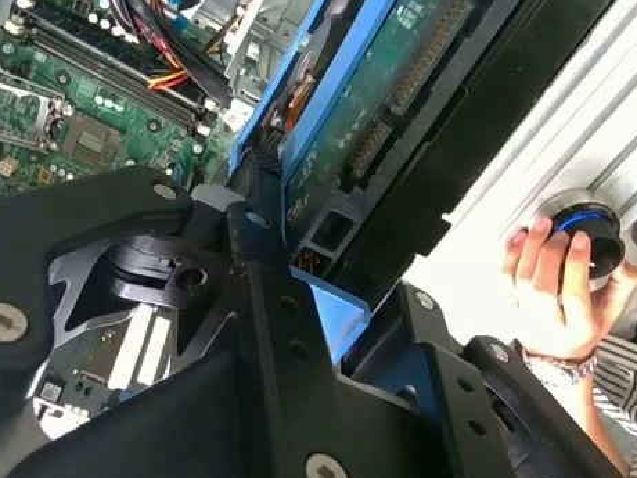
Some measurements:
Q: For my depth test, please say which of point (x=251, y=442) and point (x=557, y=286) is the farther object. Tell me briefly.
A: Comparing how far point (x=251, y=442) and point (x=557, y=286) are from the camera, the farther is point (x=557, y=286).
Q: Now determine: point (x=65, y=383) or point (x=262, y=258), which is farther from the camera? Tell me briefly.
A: Of point (x=65, y=383) and point (x=262, y=258), the more distant from the viewpoint is point (x=65, y=383).
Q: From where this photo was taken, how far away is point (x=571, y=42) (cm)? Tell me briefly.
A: The depth of point (x=571, y=42) is 9.8 cm.
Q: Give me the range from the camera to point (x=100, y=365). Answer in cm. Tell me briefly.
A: Point (x=100, y=365) appears at a camera distance of 43.3 cm.
